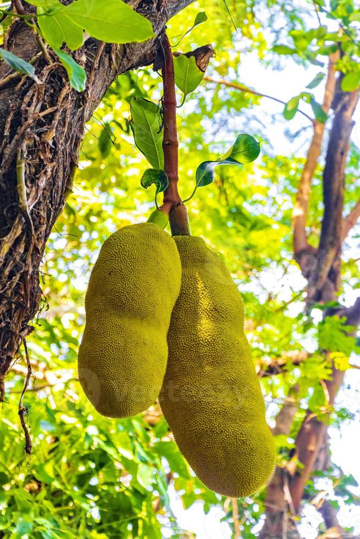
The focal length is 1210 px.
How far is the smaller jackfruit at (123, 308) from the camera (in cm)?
198.0
